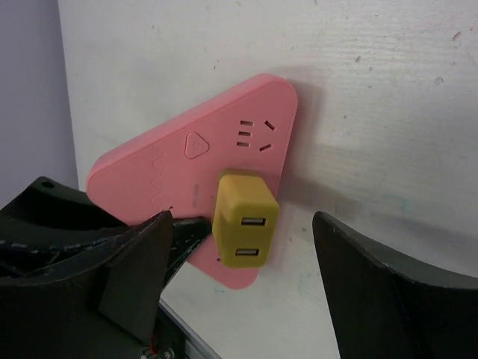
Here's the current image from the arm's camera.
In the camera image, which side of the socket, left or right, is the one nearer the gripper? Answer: Right
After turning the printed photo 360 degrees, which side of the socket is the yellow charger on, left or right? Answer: Right
